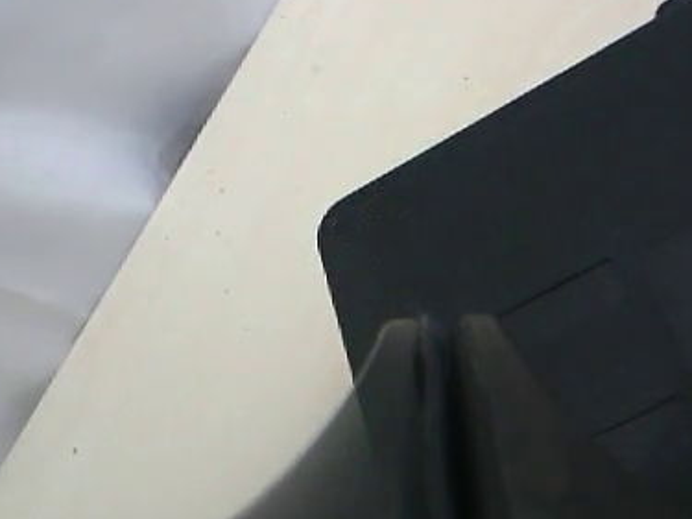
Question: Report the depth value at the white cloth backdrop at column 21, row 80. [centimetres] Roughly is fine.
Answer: 37

